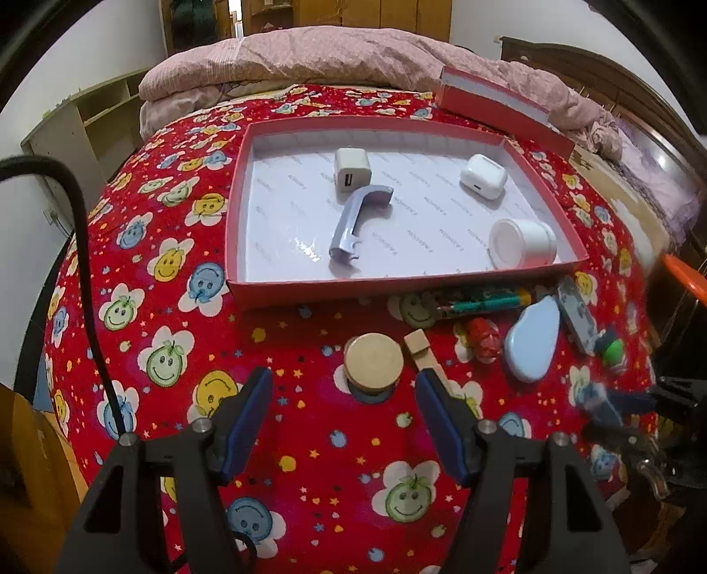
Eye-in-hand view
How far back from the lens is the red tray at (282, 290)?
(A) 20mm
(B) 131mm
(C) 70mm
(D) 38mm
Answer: B
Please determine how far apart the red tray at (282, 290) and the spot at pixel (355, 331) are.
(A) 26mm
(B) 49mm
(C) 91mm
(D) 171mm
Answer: B
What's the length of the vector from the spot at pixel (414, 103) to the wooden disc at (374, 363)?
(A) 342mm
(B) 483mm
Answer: B
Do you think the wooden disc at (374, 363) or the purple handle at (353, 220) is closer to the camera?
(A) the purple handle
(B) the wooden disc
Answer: B
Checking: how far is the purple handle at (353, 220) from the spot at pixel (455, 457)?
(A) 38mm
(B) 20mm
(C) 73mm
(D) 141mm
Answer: D
